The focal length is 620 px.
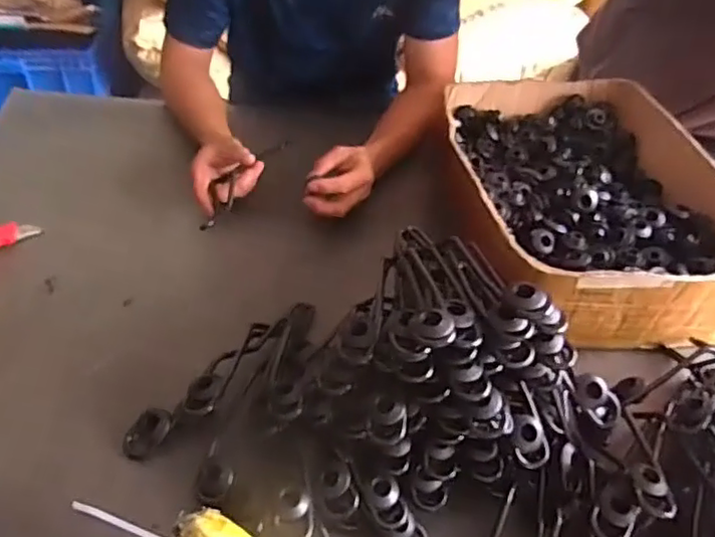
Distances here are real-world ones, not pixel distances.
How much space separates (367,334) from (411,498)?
6.29 inches

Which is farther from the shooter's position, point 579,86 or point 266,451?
point 579,86

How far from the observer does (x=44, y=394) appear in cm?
60.6

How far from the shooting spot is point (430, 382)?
0.538 meters

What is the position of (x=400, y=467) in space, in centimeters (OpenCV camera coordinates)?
(3.8, 18.0, 56.4)

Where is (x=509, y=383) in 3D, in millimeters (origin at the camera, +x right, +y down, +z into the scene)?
(138, 105, 570)

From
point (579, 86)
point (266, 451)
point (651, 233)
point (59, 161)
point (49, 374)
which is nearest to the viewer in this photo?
point (266, 451)

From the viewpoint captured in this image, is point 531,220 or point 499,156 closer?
point 531,220

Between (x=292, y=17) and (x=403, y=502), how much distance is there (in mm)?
768

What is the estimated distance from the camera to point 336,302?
77.5cm

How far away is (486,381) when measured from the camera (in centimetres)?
51.8

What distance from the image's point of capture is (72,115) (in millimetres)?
957

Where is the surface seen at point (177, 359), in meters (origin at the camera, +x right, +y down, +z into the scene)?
(-0.198, 0.100, 0.674)

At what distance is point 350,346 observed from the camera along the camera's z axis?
0.531 m

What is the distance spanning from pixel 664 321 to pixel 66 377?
654 mm

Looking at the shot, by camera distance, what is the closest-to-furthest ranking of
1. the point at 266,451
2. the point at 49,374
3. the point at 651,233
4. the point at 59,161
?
the point at 266,451
the point at 49,374
the point at 651,233
the point at 59,161

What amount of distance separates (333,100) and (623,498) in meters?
0.841

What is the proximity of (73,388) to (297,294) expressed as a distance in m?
0.279

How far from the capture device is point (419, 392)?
544 mm

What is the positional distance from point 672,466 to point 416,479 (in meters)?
0.255

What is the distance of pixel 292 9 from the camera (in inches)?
38.83

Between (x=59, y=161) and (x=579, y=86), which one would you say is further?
(x=579, y=86)

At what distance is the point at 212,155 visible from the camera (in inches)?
32.52
